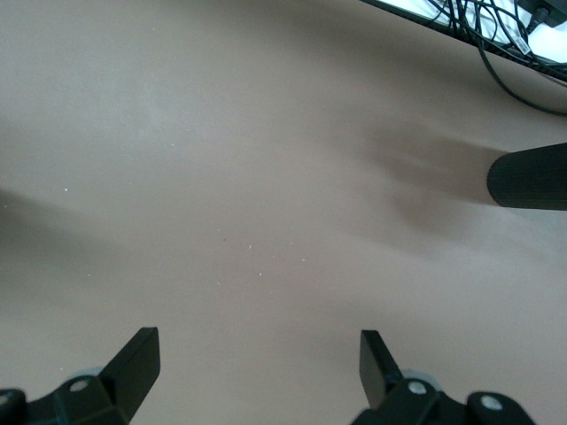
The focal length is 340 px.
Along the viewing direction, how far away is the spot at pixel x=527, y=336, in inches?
~24.1 inches

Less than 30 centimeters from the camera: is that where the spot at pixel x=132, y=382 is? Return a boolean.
true

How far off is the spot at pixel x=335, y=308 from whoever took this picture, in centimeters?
~59.7 centimeters

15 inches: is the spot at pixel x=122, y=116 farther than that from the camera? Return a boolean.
true

